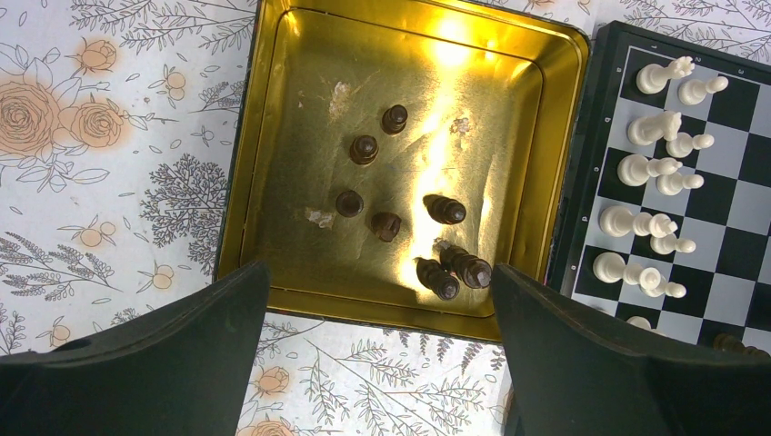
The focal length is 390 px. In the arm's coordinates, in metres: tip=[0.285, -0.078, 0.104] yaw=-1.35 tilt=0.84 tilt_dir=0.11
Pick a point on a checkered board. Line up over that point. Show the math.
Checkered board: pixel (721, 213)
Spot straight below the gripper: (365, 246)
Error right in the picture ~ 0.232 m
Error up in the picture ~ 0.022 m
Picture right, in the arm's axes = (cos(yaw), sin(yaw)) = (cos(-1.35), sin(-1.35)) = (0.219, -0.976)
Picture up, in the arm's axes = (-sin(yaw), cos(yaw)) = (0.976, 0.219)
Move = error right * picture right + error up * picture up = 0.232 * (0.219, -0.976) + 0.022 * (0.976, 0.219) = (0.072, -0.222) m
New position = tip + move = (0.285, -0.078) + (0.072, -0.222) = (0.357, -0.300) m
Distance to move = sqrt(0.072**2 + (-0.222)**2) = 0.233 m
Lined up already (within 0.02 m)? 0.233 >= 0.02, so no
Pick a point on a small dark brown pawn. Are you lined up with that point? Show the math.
Small dark brown pawn: pixel (435, 277)
Spot straight below the gripper: (365, 246)
Error right in the picture ~ 0.037 m
Error up in the picture ~ -0.014 m
Picture right, in the arm's axes = (cos(yaw), sin(yaw)) = (cos(-1.35), sin(-1.35)) = (0.219, -0.976)
Picture up, in the arm's axes = (-sin(yaw), cos(yaw)) = (0.976, 0.219)
Move = error right * picture right + error up * picture up = 0.037 * (0.219, -0.976) + (-0.014) * (0.976, 0.219) = (-0.006, -0.039) m
New position = tip + move = (0.285, -0.078) + (-0.006, -0.039) = (0.279, -0.117) m
Distance to move = sqrt((-0.006)**2 + (-0.039)**2) = 0.039 m
Lined up (within 0.02 m)? 0.039 >= 0.02, so no
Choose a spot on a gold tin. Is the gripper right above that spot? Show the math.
Gold tin: pixel (480, 65)
Spot straight below the gripper: (365, 246)
Error right in the picture ~ 0.070 m
Error up in the picture ~ 0.112 m
Picture right, in the arm's axes = (cos(yaw), sin(yaw)) = (cos(-1.35), sin(-1.35)) = (0.219, -0.976)
Picture up, in the arm's axes = (-sin(yaw), cos(yaw)) = (0.976, 0.219)
Move = error right * picture right + error up * picture up = 0.070 * (0.219, -0.976) + 0.112 * (0.976, 0.219) = (0.125, -0.044) m
New position = tip + move = (0.285, -0.078) + (0.125, -0.044) = (0.410, -0.122) m
Distance to move = sqrt(0.125**2 + (-0.044)**2) = 0.133 m
Lined up (within 0.02 m)? 0.133 >= 0.02, so no
